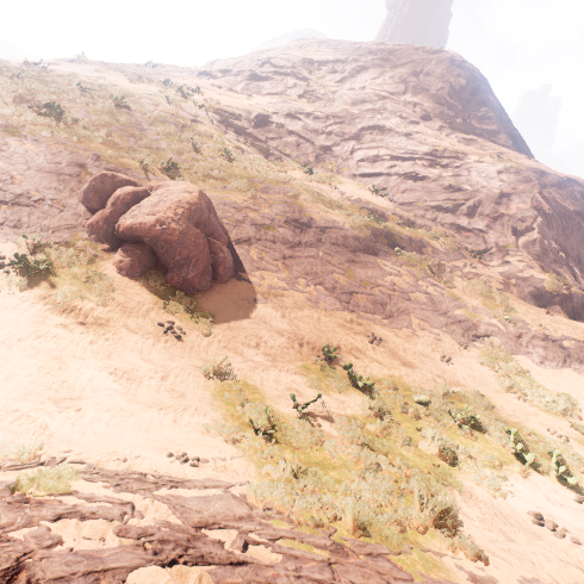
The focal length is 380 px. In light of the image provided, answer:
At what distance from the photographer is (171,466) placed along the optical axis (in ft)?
17.5

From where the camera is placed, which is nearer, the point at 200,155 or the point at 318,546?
the point at 318,546

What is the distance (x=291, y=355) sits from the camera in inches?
422

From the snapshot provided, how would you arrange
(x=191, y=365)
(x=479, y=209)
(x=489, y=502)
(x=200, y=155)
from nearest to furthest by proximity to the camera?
(x=489, y=502) < (x=191, y=365) < (x=200, y=155) < (x=479, y=209)

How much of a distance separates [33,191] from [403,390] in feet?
42.8

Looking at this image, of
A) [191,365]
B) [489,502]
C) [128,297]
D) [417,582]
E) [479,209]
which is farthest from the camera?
[479,209]

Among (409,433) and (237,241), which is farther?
(237,241)

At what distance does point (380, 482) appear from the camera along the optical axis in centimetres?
645

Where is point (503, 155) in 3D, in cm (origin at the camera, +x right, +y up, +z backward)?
(1667, 1096, -3134)

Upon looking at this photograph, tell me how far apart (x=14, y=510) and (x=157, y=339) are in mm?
6031

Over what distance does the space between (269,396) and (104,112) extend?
54.7 ft

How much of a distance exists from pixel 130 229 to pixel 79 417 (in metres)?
6.50

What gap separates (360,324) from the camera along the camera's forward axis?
13.8 metres

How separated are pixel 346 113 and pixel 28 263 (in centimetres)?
2785

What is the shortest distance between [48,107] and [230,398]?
52.7 feet

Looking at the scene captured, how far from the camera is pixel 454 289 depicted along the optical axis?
1803 cm

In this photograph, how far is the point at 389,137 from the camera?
96.9 feet

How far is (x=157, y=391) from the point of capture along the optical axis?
761 cm

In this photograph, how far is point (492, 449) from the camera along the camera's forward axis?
959 centimetres

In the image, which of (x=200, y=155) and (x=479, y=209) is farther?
(x=479, y=209)

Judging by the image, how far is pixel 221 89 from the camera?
30.9 meters

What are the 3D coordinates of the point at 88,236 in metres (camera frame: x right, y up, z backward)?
(-6.51, 1.78, -11.59)

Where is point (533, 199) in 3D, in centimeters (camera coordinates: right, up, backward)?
(1552, 608, -2588)
